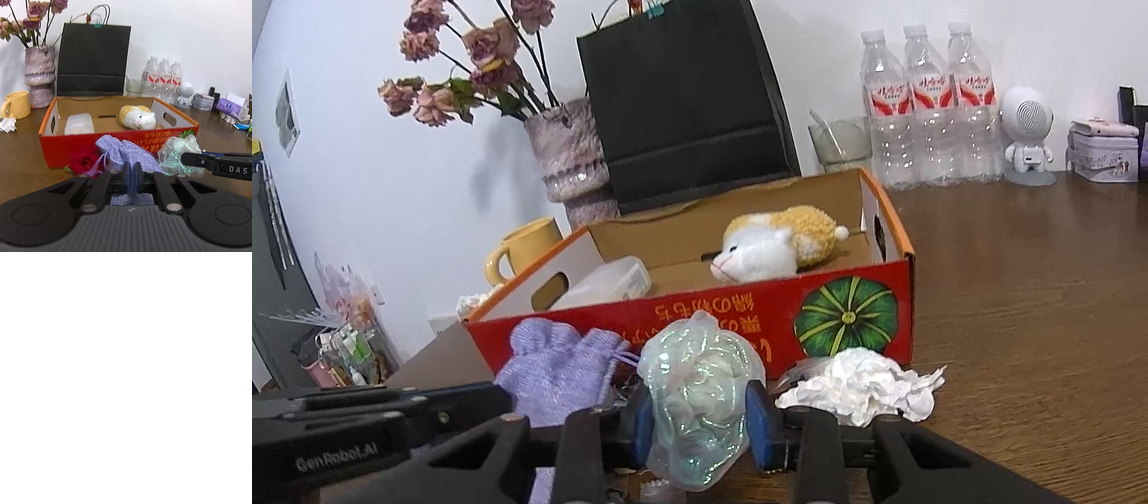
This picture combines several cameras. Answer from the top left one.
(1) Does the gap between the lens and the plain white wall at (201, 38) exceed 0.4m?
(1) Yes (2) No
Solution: 1
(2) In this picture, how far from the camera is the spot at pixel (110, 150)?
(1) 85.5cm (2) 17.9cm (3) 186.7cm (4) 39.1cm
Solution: 2
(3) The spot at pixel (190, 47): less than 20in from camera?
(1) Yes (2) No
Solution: 2
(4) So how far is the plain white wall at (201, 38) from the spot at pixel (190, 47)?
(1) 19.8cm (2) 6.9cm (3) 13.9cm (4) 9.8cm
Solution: 4
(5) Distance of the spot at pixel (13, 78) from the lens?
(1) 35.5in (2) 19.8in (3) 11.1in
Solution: 2
